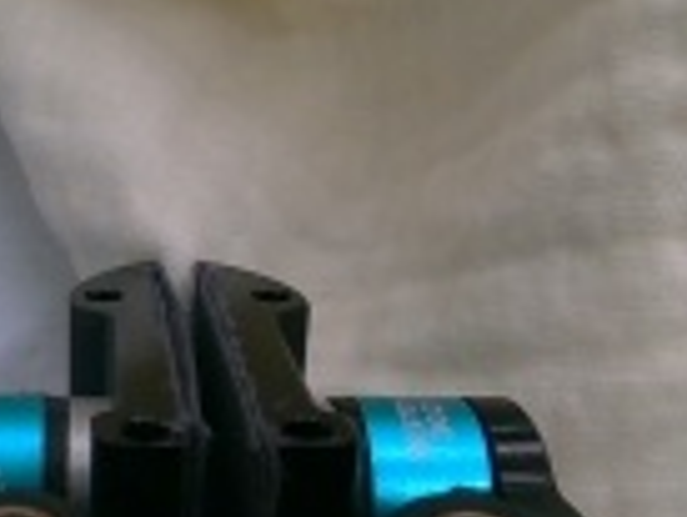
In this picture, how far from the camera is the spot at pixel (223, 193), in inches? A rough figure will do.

Roughly 4 in.

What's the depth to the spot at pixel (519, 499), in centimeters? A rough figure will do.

Looks like 8 cm.

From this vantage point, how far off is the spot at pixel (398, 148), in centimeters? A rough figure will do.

Maybe 11 cm.

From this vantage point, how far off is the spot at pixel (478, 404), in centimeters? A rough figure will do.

The camera is 8 cm from the spot at pixel (478, 404).

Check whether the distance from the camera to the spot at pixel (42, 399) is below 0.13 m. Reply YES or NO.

YES

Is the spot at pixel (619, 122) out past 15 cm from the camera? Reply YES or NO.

NO

